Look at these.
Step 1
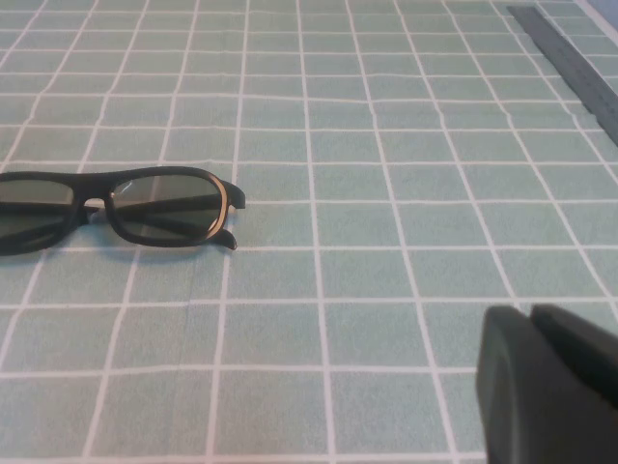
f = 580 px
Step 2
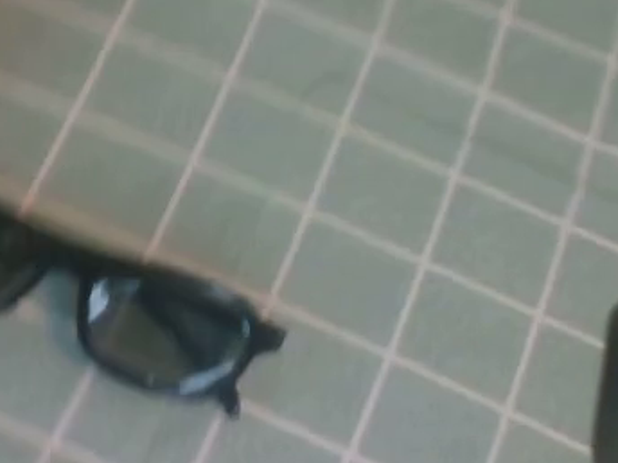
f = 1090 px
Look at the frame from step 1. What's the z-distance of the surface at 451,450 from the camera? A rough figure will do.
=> 0.26 meters
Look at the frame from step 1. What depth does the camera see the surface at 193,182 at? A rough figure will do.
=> 0.36 meters
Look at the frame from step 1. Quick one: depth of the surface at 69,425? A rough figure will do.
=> 0.27 meters
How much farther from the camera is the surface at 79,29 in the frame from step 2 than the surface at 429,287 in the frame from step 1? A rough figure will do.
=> 0.14 meters
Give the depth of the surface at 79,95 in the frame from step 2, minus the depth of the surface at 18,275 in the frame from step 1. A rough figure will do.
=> 0.13 meters
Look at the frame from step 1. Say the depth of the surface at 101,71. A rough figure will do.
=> 0.56 meters
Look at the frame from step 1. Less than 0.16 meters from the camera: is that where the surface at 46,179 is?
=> nope
